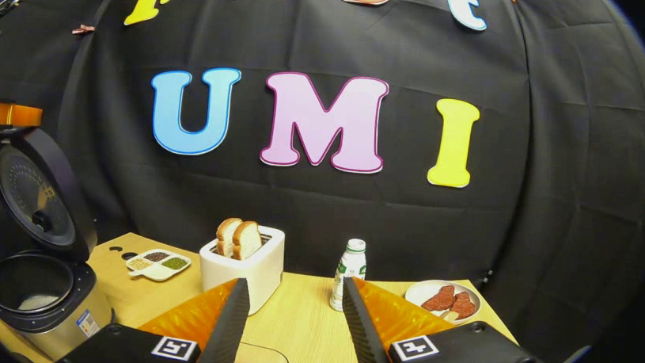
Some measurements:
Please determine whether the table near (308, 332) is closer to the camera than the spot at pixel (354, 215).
Yes

